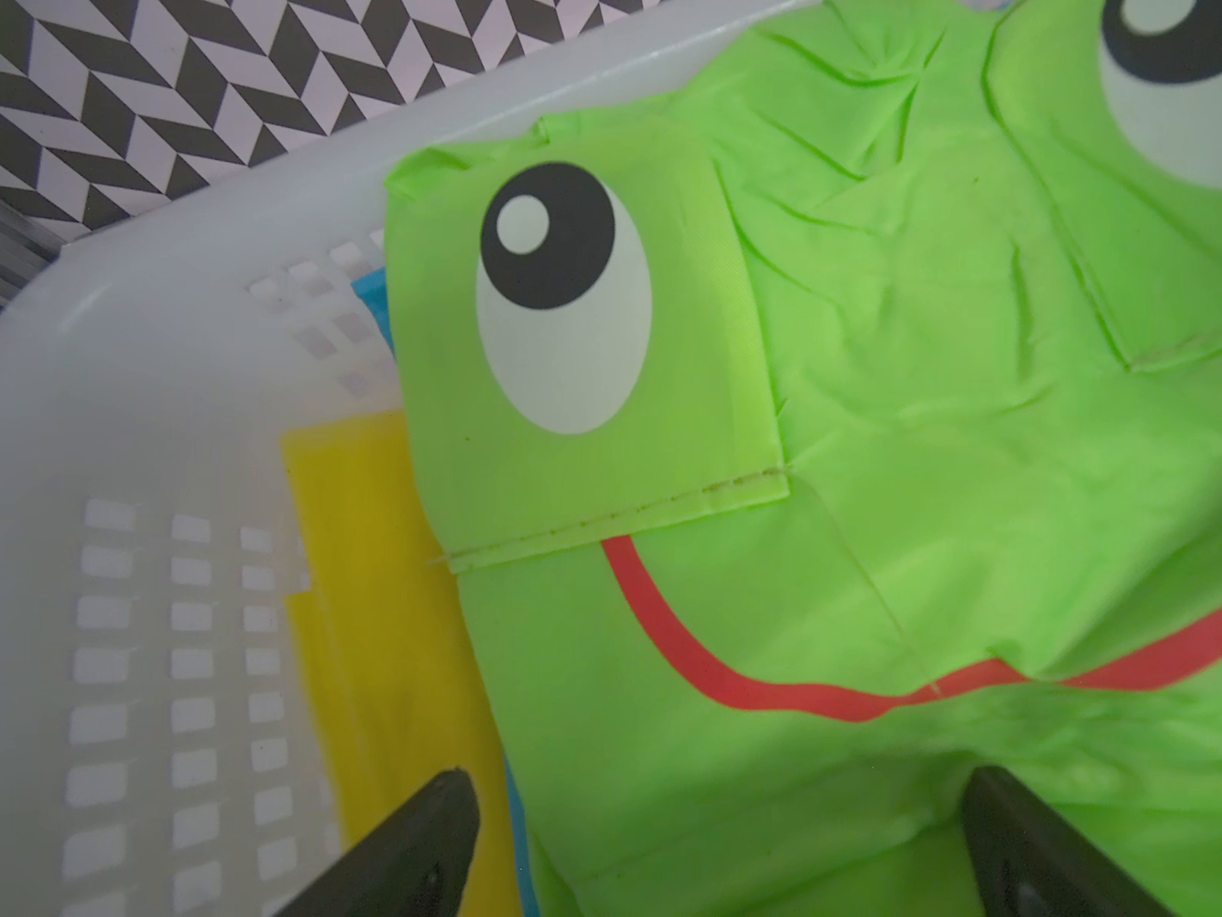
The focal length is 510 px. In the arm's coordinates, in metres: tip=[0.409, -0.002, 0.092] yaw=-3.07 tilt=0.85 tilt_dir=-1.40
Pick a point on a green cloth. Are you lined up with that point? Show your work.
Green cloth: pixel (948, 476)
Where the gripper would land if lowered straight down: (681, 758)
Error right in the image ≈ 0.056 m
Error up in the image ≈ 0.050 m
Image right, in the arm's axes = (cos(yaw), sin(yaw)) = (cos(-3.07), sin(-3.07)) = (-0.997, -0.072)
Image up, in the arm's axes = (-sin(yaw), cos(yaw)) = (0.072, -0.997)
Move = error right * image right + error up * image up = 0.056 * (-0.997, -0.072) + 0.050 * (0.072, -0.997) = (-0.052, -0.054) m
Goal = tip + move = (0.409, -0.002) + (-0.052, -0.054) = (0.357, -0.056) m
Length of the move = sqrt((-0.052)^2 + (-0.054)^2) = 0.075 m
Lined up (within 0.02 m)? 0.075 >= 0.02, so no
